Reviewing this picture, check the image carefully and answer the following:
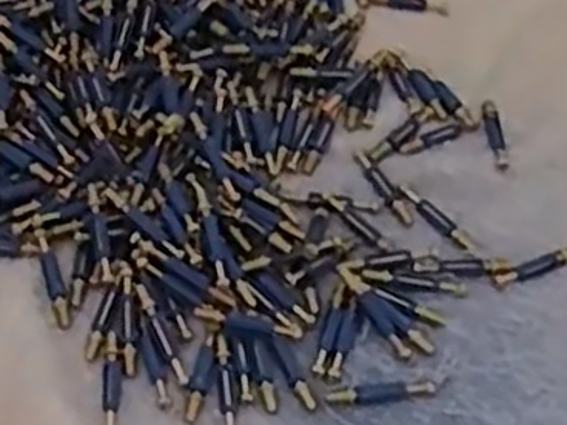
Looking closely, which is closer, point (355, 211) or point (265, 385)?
point (265, 385)

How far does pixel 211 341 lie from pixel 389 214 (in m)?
0.095

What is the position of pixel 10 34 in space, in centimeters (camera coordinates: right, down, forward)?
(-11.8, -7.7, 44.8)

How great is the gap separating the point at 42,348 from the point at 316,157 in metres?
0.142

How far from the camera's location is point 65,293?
1.300 ft

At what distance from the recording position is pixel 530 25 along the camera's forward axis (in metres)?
0.509

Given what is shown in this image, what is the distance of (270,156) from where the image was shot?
44.3cm

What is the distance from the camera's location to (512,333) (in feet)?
1.355

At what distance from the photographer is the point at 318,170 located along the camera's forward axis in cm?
44.6

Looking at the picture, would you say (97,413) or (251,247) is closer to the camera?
(97,413)

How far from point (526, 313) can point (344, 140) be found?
0.340 ft

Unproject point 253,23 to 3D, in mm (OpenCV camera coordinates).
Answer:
(-13, -85, 475)

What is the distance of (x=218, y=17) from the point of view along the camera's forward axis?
18.51 inches

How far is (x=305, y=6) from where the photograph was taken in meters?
0.489

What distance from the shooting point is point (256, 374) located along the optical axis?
387 millimetres

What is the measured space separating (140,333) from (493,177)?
0.540 feet

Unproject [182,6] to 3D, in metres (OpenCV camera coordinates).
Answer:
(-0.045, -0.092, 0.468)

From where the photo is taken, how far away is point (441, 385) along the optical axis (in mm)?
397

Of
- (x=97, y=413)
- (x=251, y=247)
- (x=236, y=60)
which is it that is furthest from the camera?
(x=236, y=60)

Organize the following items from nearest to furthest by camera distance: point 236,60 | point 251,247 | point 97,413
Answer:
point 97,413 < point 251,247 < point 236,60

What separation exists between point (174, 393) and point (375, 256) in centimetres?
9.7

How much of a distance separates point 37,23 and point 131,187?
0.093m

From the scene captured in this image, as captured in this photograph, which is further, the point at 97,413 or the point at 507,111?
the point at 507,111
